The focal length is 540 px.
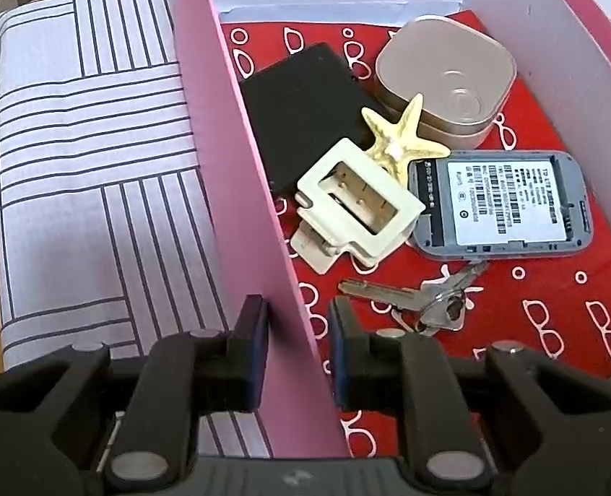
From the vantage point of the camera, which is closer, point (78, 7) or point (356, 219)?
point (356, 219)

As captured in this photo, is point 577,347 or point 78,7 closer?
point 577,347

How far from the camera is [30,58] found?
0.942 feet

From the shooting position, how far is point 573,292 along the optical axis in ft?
0.843

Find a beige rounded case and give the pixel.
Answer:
(445,78)

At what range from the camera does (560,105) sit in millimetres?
286

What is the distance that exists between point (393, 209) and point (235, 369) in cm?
16.2

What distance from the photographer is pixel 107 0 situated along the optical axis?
0.317 meters

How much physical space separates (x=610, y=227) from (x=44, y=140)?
315 mm

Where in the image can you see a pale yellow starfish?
(399, 136)

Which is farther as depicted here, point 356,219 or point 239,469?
point 356,219

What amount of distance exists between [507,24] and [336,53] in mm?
120

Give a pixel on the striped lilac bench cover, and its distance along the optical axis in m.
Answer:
[84, 172], 0.263 m

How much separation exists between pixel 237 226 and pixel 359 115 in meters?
0.115

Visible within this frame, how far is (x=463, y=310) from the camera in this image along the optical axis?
24.9 cm

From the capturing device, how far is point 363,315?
247 millimetres

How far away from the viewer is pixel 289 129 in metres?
0.263

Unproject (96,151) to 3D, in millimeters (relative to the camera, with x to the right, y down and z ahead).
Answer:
(-111, -50, 269)

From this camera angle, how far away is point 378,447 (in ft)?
0.695

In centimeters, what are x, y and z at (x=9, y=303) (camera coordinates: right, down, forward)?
(-13.9, 3.0, 22.8)

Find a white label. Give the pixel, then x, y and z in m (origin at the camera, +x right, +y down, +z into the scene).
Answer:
[500,204], at (0.101, -0.021, 0.268)

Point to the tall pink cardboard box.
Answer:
[240, 201]
